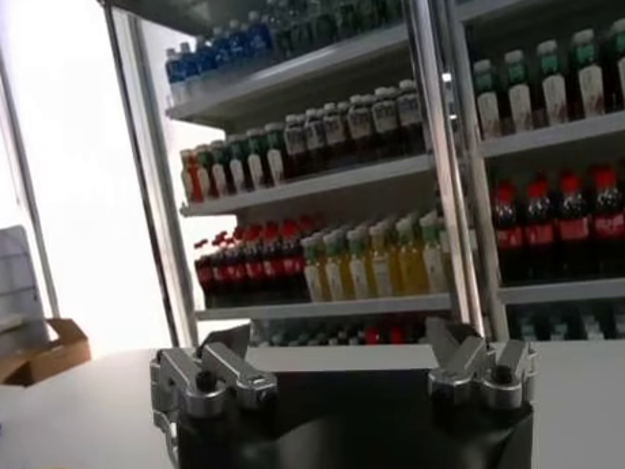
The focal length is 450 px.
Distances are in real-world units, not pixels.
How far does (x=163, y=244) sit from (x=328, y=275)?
0.592 meters

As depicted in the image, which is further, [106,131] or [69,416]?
[106,131]

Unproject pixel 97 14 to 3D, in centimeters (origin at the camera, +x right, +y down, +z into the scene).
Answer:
(-117.7, -120.4, 248.9)

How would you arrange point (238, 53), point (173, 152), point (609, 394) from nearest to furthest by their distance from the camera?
1. point (609, 394)
2. point (238, 53)
3. point (173, 152)

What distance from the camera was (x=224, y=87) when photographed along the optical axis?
1.456 metres

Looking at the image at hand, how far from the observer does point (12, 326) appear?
2.966 meters

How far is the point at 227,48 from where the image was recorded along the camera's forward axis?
4.732ft

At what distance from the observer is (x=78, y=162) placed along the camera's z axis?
2716mm

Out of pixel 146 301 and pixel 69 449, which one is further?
pixel 146 301

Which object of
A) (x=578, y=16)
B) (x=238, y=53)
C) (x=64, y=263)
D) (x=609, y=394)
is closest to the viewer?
(x=609, y=394)

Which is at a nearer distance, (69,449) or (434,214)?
(69,449)

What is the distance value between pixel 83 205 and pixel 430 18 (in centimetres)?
242.8

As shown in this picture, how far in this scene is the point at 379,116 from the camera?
120.8 cm

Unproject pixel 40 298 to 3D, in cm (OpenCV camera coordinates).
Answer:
(-180.2, 42.2, 303.0)

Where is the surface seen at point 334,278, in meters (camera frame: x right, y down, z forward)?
(0.065, 0.124, 1.289)

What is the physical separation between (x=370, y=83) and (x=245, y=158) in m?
0.463

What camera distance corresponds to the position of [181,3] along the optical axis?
156.9cm

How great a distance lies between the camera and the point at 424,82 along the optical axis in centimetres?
98.3

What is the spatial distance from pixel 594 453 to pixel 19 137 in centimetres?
344.3

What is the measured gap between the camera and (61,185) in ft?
9.223

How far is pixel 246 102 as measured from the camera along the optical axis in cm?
154.4

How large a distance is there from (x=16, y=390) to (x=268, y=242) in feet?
2.445

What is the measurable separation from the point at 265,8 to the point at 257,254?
755mm
